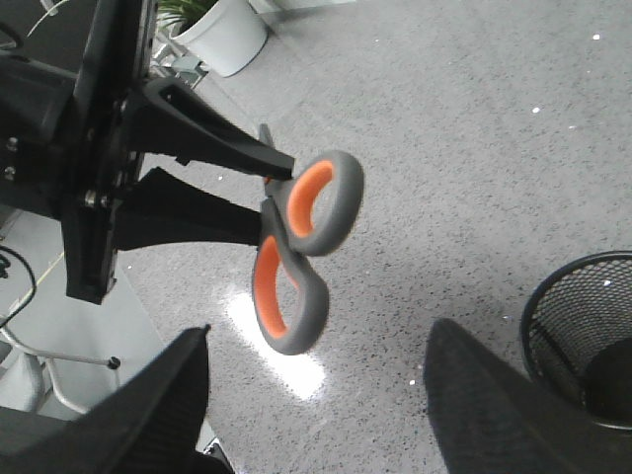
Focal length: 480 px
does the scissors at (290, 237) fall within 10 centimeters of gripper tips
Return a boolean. True
